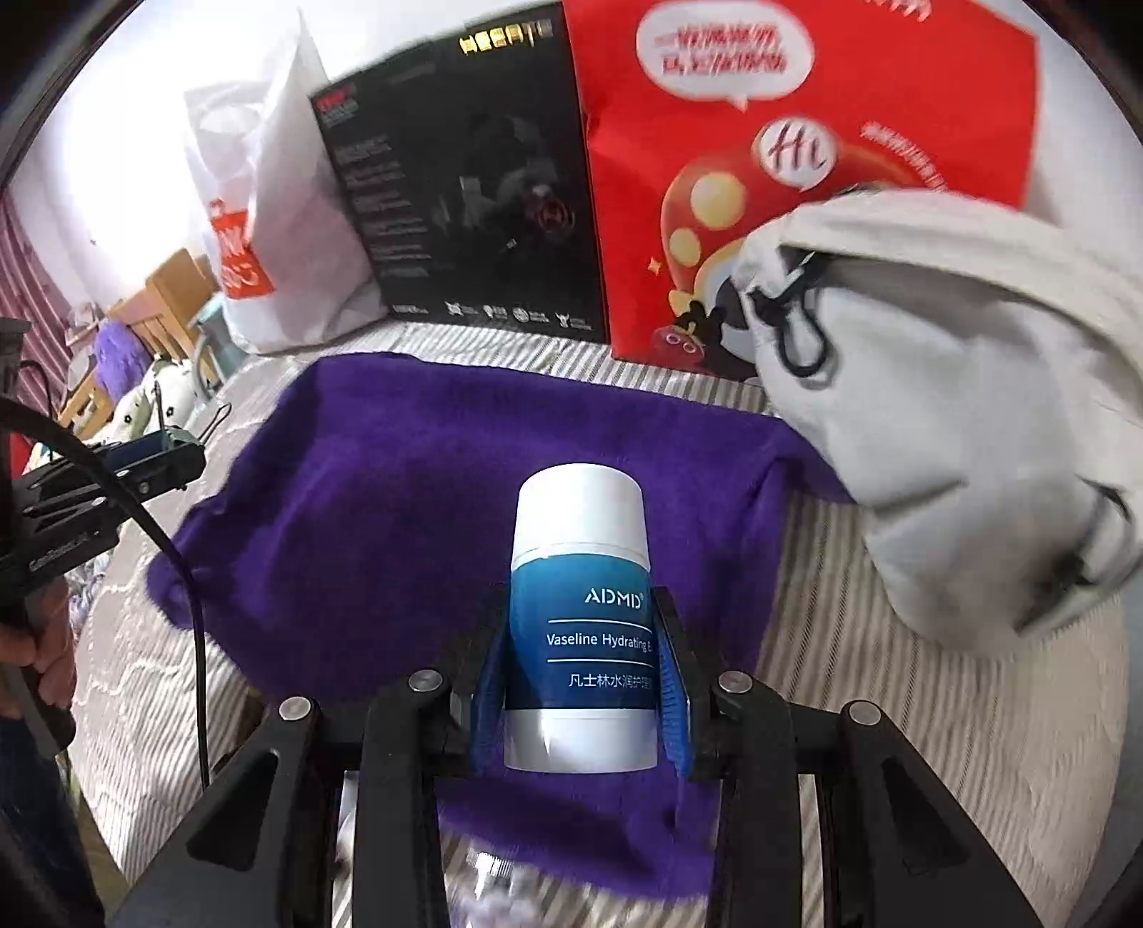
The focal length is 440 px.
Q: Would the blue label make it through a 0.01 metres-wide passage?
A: No.
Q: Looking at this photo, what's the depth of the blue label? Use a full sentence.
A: The camera sees the blue label at a depth of 0.087 metres.
